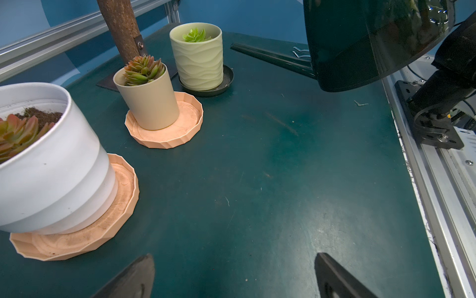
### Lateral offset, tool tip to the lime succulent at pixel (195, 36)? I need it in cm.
8.4 centimeters to the left.

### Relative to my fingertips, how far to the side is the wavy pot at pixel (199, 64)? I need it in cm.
7.2 centimeters to the left.

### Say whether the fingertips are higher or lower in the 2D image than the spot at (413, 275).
Higher.

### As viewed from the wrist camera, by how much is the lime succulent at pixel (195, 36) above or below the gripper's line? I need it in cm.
14.5 centimeters up.

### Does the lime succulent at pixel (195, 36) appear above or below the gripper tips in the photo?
Above.

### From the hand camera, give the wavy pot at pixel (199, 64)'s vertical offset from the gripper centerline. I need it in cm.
9.5 centimeters up.

